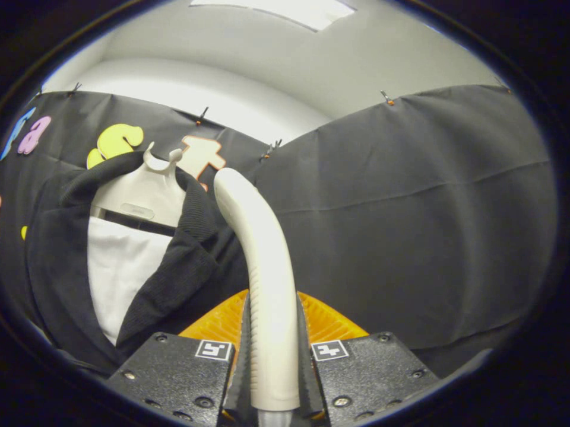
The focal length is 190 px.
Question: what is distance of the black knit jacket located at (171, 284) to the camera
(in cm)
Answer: 15.9 cm

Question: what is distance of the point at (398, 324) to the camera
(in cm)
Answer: 24.9 cm

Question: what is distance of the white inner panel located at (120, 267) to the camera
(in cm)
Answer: 14.1 cm

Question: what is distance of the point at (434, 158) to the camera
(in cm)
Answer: 29.3 cm

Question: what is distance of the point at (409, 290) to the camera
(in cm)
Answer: 26.7 cm

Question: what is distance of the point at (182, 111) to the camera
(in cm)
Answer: 61.3 cm

